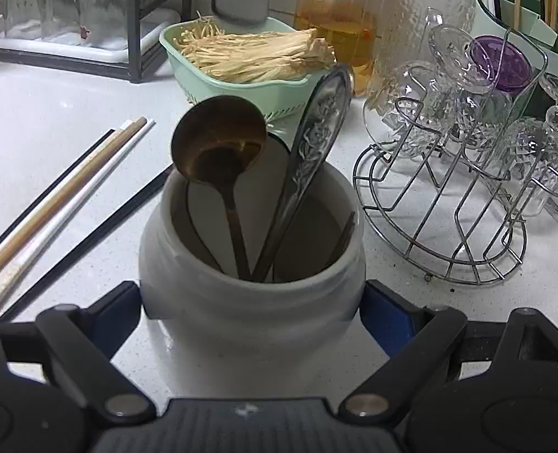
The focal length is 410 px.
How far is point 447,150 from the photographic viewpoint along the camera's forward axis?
1.082ft

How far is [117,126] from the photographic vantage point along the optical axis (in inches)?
13.38

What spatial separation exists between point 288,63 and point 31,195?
230mm

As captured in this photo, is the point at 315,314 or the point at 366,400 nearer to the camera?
the point at 366,400

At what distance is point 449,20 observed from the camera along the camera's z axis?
33.0 centimetres

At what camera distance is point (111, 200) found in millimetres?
283

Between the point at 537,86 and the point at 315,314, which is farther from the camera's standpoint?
the point at 537,86

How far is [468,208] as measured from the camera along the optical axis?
339 mm

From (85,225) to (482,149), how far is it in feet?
1.05

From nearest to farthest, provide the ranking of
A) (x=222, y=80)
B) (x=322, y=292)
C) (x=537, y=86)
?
(x=322, y=292) → (x=537, y=86) → (x=222, y=80)

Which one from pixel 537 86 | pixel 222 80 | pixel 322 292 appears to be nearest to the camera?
pixel 322 292

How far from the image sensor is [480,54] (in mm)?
264

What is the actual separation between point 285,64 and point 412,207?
159 millimetres

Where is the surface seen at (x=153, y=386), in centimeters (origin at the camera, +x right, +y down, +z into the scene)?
(-6.6, 8.9, 20.2)

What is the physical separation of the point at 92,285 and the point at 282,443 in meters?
0.22

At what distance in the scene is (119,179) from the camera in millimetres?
298

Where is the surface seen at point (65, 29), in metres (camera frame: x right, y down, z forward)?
(-0.259, -0.237, 0.404)

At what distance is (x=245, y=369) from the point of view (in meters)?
0.11

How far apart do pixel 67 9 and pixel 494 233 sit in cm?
52.2

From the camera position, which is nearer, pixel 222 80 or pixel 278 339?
pixel 278 339

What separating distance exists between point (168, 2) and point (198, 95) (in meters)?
0.25

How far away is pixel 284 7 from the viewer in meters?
0.47

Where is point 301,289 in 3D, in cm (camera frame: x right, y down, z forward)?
(0.6, 1.6, 10.1)
